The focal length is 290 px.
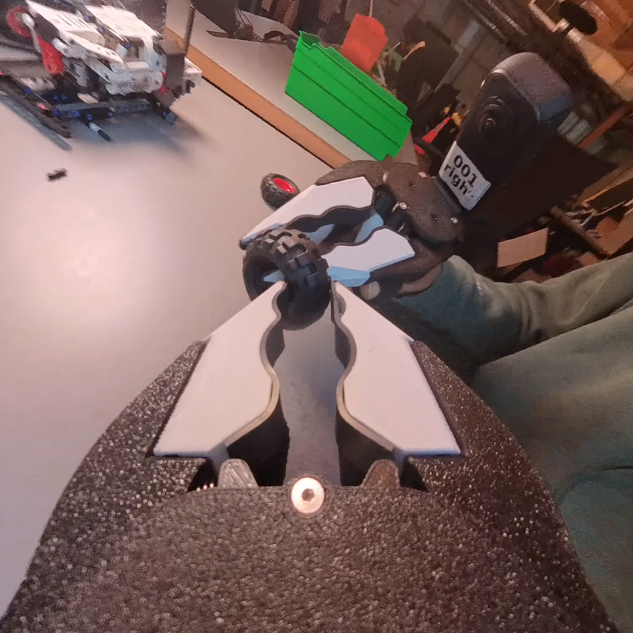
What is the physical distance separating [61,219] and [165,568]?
0.277m

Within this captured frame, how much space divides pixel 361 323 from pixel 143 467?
75mm

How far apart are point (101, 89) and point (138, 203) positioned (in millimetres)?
152

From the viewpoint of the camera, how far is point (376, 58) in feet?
8.023

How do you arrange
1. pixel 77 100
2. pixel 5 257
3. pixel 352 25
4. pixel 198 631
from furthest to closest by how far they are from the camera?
pixel 352 25 → pixel 77 100 → pixel 5 257 → pixel 198 631

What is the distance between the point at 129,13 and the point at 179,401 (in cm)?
44.7

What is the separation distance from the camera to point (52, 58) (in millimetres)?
257

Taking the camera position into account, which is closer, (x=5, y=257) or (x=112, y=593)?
(x=112, y=593)

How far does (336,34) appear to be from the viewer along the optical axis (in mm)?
3605

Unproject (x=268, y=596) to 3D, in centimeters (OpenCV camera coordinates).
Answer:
(-0.7, 4.0, 4.1)

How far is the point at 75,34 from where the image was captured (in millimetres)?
254

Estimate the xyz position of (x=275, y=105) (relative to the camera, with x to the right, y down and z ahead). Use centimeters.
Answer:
(-7.7, -40.0, 53.7)

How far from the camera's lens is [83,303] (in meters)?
0.196

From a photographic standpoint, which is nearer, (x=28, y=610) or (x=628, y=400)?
(x=28, y=610)

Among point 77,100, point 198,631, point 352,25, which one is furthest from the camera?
point 352,25

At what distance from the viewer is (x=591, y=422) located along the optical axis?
207 mm

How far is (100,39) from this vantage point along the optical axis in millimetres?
271

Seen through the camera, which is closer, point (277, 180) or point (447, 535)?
point (447, 535)

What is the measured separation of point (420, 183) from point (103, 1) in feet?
1.232

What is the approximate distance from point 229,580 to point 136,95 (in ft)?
1.544

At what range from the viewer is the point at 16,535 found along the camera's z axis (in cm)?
12.6

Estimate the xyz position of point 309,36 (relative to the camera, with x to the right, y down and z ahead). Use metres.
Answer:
(-0.016, -0.608, 0.615)

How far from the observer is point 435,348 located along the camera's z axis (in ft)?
1.146
